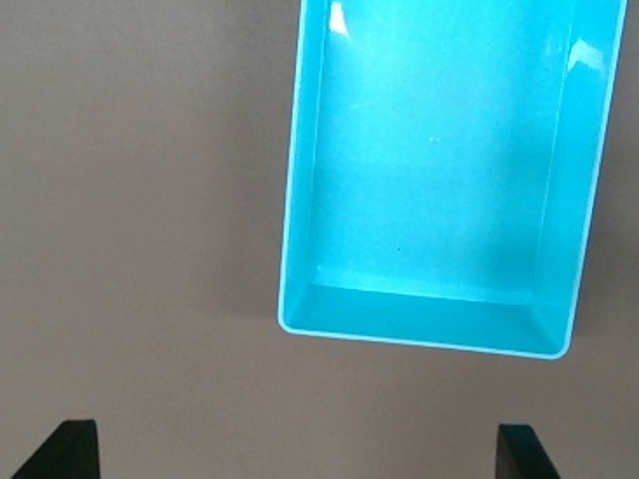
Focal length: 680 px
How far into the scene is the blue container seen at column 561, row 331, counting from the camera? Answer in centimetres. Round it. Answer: 56
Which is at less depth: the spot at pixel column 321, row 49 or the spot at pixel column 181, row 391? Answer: spot at pixel column 321, row 49
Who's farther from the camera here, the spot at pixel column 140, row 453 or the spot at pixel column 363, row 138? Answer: spot at pixel column 140, row 453
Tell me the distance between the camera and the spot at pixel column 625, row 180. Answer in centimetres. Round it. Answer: 62
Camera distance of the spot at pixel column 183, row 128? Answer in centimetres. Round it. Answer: 64
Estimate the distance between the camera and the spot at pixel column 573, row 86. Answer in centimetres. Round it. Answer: 58
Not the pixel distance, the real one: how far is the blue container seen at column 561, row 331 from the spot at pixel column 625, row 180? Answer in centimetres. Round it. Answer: 17
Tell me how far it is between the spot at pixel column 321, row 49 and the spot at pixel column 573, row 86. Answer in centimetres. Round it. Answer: 22
